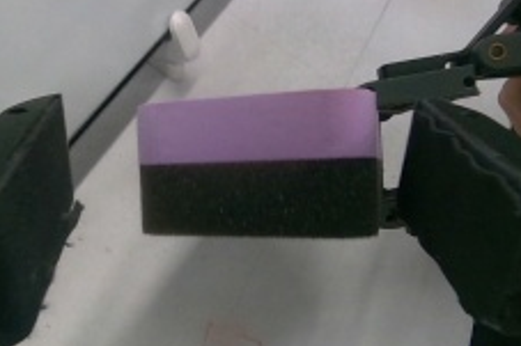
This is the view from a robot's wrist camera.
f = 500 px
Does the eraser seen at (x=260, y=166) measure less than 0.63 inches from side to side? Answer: No
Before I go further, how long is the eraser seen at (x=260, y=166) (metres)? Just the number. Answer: 0.057
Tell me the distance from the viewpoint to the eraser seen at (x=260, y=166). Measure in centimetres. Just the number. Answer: 12.6
